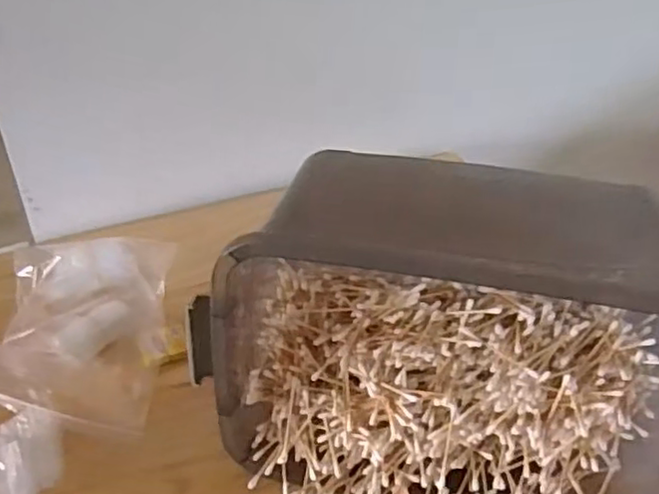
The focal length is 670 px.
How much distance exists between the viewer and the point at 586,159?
1.129m

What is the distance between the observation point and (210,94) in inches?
32.99

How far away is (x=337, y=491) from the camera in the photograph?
1.842 feet

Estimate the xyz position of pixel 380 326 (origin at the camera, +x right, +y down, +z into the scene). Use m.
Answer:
(0.044, 0.070, 0.587)

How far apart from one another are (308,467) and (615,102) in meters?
0.851

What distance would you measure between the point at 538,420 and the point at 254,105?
52.6 cm

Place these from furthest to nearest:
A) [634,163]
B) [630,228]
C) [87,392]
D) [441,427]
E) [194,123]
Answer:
[634,163]
[194,123]
[87,392]
[441,427]
[630,228]

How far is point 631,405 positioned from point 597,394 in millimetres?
44

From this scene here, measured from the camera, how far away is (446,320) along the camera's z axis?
1.885ft

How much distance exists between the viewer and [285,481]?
0.570m

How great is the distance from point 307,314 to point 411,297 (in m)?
0.097

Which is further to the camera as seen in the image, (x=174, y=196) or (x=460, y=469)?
(x=174, y=196)

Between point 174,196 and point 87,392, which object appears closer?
point 87,392

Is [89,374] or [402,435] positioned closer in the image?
[402,435]

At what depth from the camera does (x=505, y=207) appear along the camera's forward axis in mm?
520

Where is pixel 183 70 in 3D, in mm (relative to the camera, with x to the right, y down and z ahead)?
(-177, -212, 812)

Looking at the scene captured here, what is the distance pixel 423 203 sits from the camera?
51.6cm

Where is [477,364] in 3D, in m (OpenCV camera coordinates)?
(0.122, 0.098, 0.562)

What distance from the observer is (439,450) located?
1.823 feet

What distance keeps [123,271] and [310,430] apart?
0.291 metres

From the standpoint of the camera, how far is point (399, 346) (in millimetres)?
561

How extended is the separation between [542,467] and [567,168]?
673 mm

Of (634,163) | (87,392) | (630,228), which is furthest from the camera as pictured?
(634,163)
